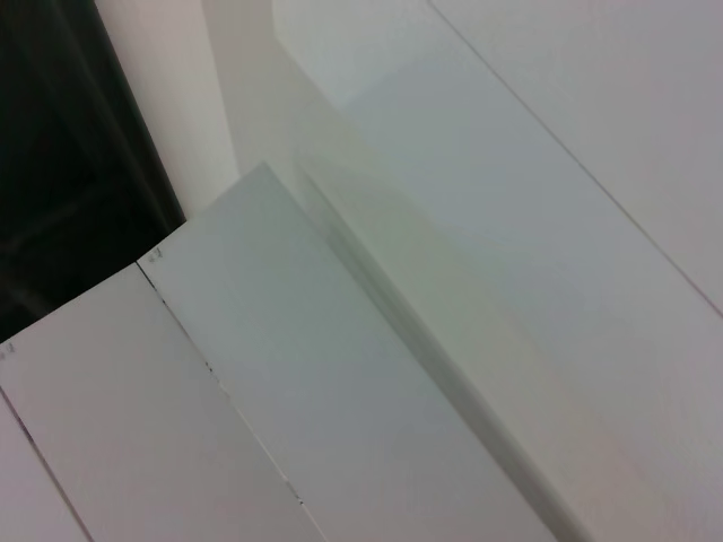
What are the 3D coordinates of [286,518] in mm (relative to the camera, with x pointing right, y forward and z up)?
(-151, 1263, -451)

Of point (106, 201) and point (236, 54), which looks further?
point (106, 201)

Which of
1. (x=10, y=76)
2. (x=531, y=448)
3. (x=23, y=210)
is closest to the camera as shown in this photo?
(x=531, y=448)

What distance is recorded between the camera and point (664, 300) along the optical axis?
2.004 ft

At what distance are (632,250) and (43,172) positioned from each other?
9.986 feet

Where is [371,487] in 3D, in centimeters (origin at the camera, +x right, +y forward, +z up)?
(0.4, 123.9, -38.6)

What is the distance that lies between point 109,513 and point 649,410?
1.021 meters

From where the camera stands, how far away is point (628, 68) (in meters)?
0.499

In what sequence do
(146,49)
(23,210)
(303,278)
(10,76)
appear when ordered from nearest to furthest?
(303,278) → (146,49) → (10,76) → (23,210)

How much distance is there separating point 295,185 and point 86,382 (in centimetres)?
57.3

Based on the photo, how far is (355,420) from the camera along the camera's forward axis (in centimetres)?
126.6

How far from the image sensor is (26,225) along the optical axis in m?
3.386

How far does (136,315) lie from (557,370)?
0.891 meters

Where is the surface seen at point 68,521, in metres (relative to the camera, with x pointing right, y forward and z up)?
(-0.571, 1.311, -0.471)

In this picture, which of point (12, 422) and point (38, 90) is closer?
point (12, 422)

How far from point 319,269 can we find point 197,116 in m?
0.608

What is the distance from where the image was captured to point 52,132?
289.9cm

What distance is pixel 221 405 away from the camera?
1330 mm

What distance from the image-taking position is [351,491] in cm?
124.6

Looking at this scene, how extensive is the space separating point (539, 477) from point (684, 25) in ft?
2.773

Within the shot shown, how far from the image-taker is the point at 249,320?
1.354 meters

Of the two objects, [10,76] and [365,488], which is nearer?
[365,488]

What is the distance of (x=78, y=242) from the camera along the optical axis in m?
3.634
